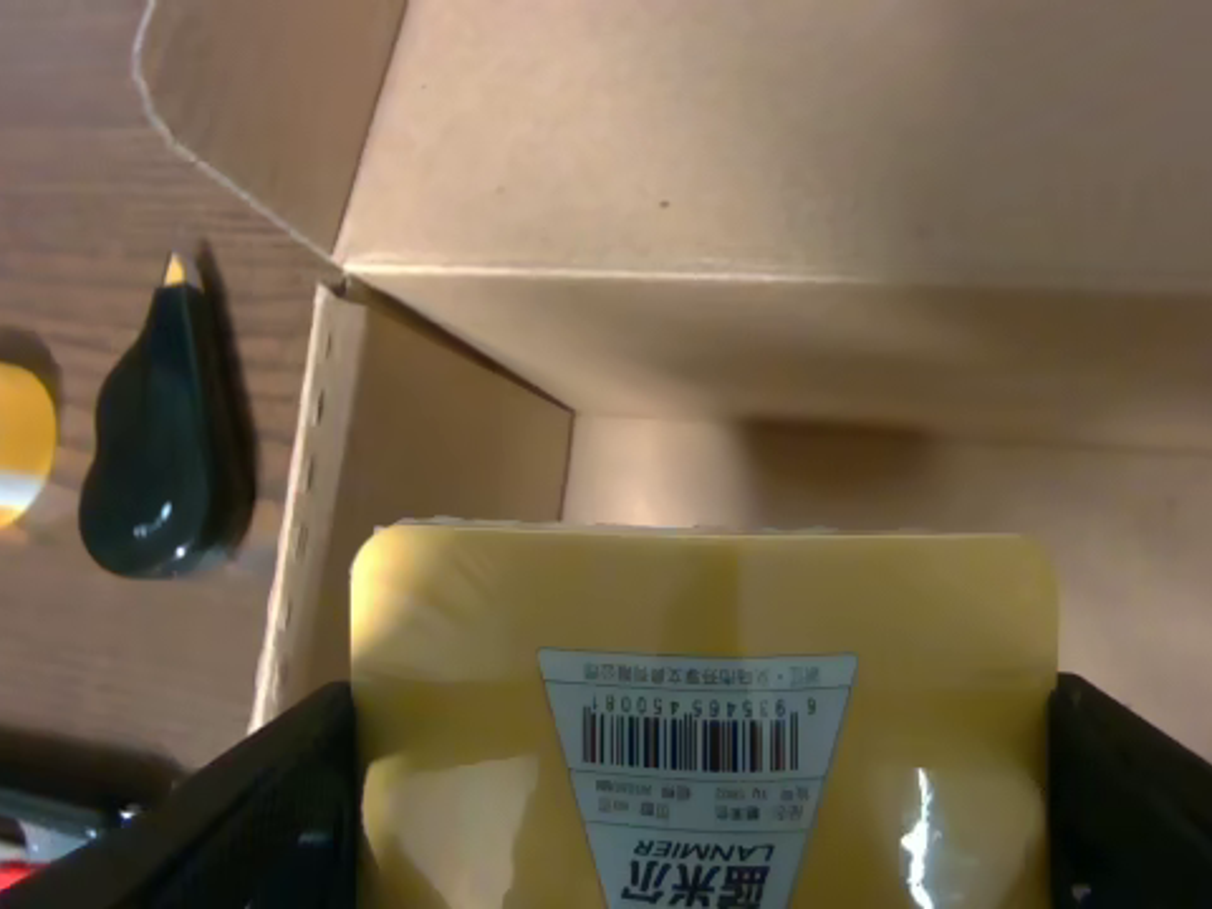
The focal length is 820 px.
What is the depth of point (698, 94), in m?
0.122
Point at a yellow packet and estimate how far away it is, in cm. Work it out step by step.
Location: (703, 683)
Edge pixels: (359, 714), (1043, 728)
Apparent size = √((1043 − 359)² + (728 − 714)²) = 684 px
Real size ≈ 6.9 cm
Depth = focal length × real size / apparent size = 820 × 6.9 / 684 = 8.3 cm
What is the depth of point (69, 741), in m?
0.243
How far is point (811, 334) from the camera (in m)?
0.134
